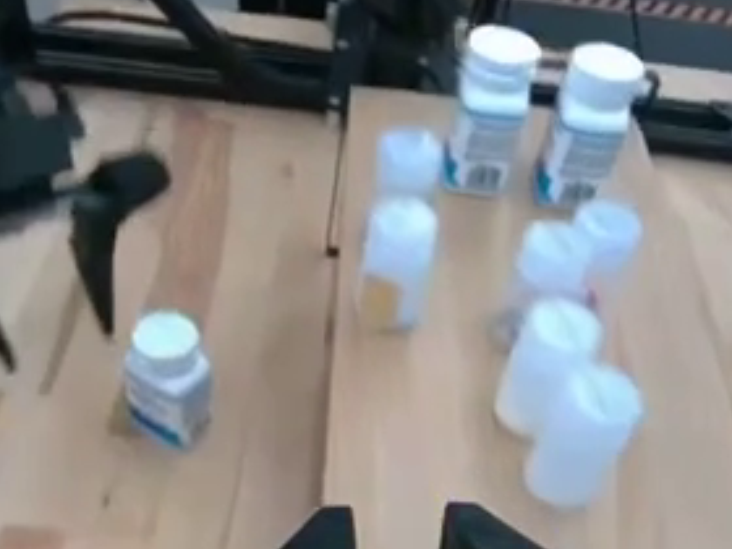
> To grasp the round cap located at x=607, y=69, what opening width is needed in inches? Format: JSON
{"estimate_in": 1.6}
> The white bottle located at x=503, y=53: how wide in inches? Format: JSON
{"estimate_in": 1.5}
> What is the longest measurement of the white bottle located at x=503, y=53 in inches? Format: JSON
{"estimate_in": 3.5}
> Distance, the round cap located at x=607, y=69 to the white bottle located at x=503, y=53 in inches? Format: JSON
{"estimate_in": 2.2}
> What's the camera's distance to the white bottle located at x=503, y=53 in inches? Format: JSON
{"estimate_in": 17.9}
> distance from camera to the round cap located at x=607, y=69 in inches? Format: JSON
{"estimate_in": 17.7}
